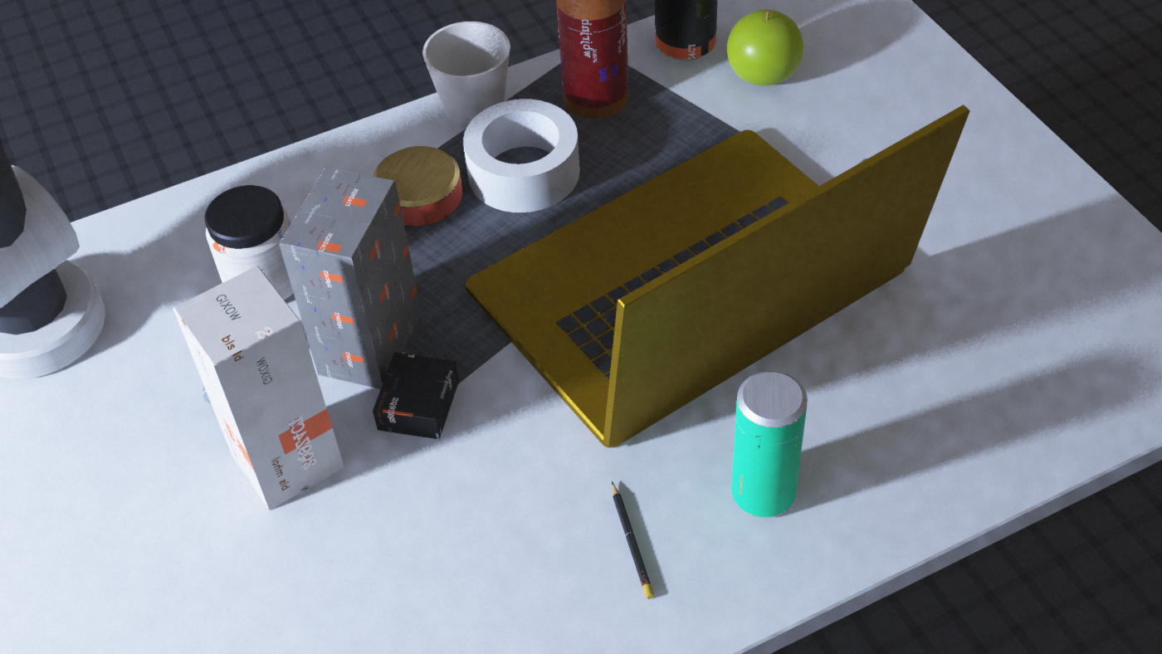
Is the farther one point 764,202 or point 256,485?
point 764,202

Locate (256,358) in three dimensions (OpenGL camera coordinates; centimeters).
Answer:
(-24.2, -2.4, -108.0)

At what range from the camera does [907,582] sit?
45.74 inches

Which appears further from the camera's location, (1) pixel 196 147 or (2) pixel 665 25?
(1) pixel 196 147

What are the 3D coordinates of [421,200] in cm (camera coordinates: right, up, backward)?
(-15.3, 12.1, -138.4)

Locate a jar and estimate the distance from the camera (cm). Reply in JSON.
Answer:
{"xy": [248, 234], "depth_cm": 128.1}

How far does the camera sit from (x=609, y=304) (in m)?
1.32

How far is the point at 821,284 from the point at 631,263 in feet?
0.64

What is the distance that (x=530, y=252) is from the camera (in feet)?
4.48

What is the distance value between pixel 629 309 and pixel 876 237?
0.30 metres

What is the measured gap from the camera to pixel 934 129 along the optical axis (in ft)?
3.77

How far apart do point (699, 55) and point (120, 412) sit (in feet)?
2.30

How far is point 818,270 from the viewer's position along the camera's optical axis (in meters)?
1.22

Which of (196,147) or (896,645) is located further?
(196,147)

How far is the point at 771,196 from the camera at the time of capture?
4.591ft

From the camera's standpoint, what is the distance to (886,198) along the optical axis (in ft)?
3.91

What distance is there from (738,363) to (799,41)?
0.40 metres

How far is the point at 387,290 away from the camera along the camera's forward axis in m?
1.24
